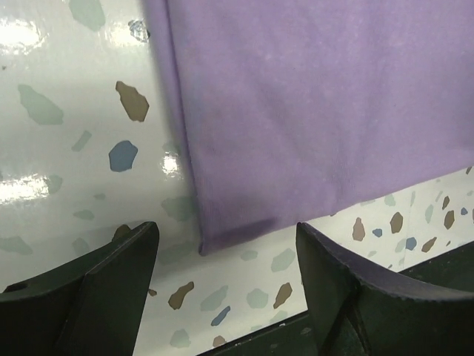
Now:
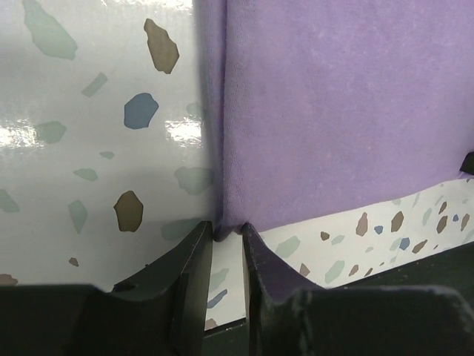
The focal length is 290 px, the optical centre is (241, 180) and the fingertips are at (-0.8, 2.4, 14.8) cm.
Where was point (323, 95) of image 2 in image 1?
[281, 109]
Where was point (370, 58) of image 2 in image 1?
[322, 70]
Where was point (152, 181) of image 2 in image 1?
[142, 213]
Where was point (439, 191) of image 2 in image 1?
[437, 187]
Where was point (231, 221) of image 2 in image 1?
[211, 235]
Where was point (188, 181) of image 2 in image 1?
[174, 209]
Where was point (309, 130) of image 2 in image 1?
[274, 141]
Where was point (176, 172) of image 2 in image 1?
[162, 203]
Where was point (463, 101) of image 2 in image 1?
[434, 94]
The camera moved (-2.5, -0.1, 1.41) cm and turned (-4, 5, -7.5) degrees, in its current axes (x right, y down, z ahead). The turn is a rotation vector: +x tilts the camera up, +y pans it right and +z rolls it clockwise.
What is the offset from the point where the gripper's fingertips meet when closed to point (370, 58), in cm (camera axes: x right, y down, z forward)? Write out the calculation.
Same point in image 1: (322, 70)
Lens distortion: small
Corrected for the turn = (322, 70) rotated by (4, -5, 7.5) degrees = (312, 59)
Disparity in x = 312 - 370 = -58 px
Pixels from centre = 312 - 241 = 71 px
Depth = (focal length * move right - pixels from centre * move ahead) / disparity = (290 * (-2.5) - 71 * 1.41) / (-58) = (-725 - 100.11) / (-58) = -825.11 / (-58) = 14.2 cm
Right of the camera = (x - centre x) * depth / focal length = (370 - 241) * 14.2 / 290 = 6.3 cm
Down from the camera = (y - centre y) * depth / focal length = (58 - 180) * 14.2 / 290 = -6.0 cm
From the fingertips = (right, down, depth) - fingertips = (6.3, -6.0, 14.2) - (-0.8, 2.4, 14.8) = (7.1, -8.4, -0.6) cm
If I closed now, would that point be between the fingertips? no
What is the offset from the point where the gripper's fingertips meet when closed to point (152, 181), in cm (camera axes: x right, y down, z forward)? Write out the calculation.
Same point in image 1: (142, 213)
Lens distortion: small
Corrected for the turn = (142, 213) rotated by (4, -5, 7.5) degrees = (111, 178)
Disparity in x = 111 - 152 = -41 px
Pixels from centre = 111 - 241 = -130 px
Depth = (focal length * move right - pixels from centre * move ahead) / disparity = (290 * (-2.5) - (-130) * 1.41) / (-41) = (-725 - (-183.3)) / (-41) = -541.7 / (-41) = 13.2 cm
Right of the camera = (x - centre x) * depth / focal length = (152 - 241) * 13.2 / 290 = -4.1 cm
Down from the camera = (y - centre y) * depth / focal length = (181 - 180) * 13.2 / 290 = 0.0 cm
From the fingertips = (right, down, depth) - fingertips = (-4.1, 0.0, 13.2) - (-0.8, 2.4, 14.8) = (-3.3, -2.4, -1.6) cm
If I closed now, would that point be between the fingertips? no
